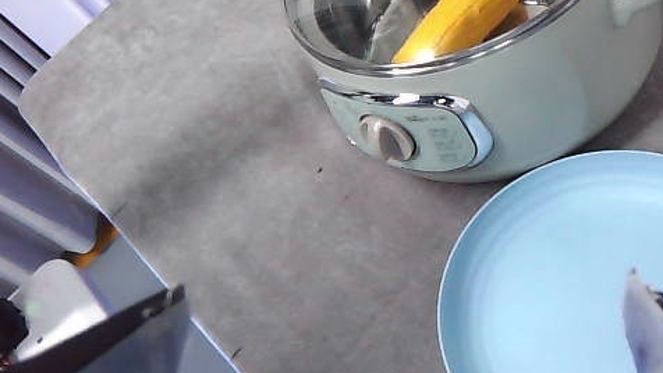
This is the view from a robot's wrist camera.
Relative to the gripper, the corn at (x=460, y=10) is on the right.
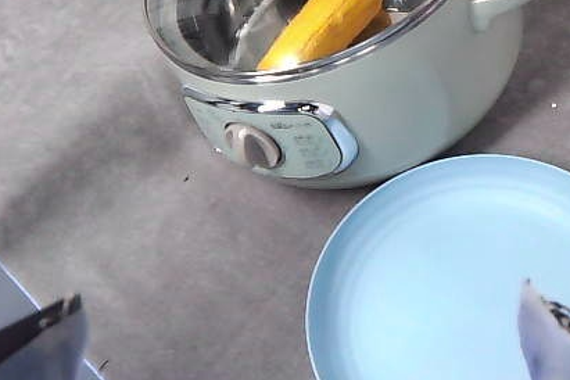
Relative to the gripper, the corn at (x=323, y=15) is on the right.
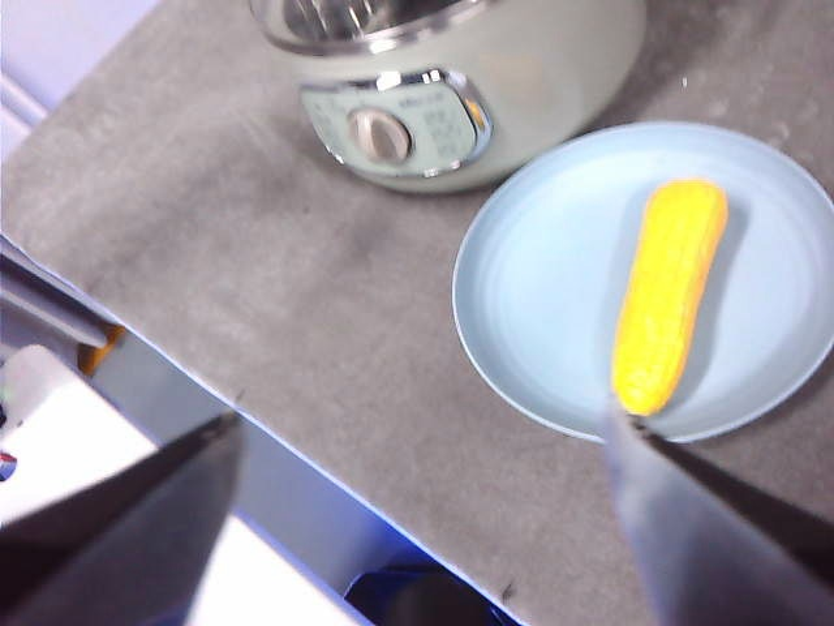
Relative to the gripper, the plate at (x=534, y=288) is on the right.
